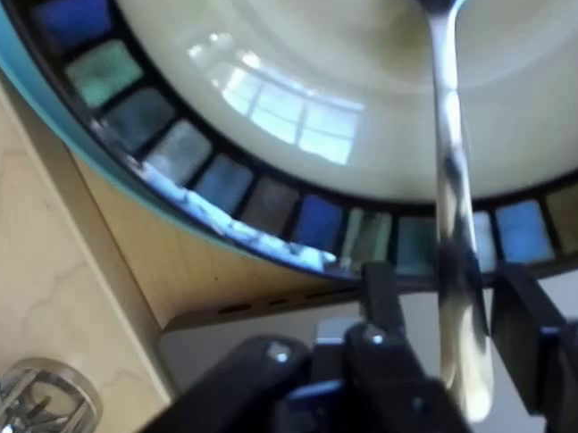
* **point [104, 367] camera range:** 27.9 centimetres
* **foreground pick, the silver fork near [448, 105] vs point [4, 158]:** The silver fork near [448, 105]
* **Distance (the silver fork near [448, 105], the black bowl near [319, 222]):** 4.7 centimetres
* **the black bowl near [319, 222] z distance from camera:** 18.2 centimetres
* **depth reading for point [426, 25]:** 18.8 centimetres
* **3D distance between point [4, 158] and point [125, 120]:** 9.1 centimetres
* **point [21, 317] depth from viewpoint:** 27.5 centimetres
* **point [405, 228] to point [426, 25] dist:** 5.9 centimetres
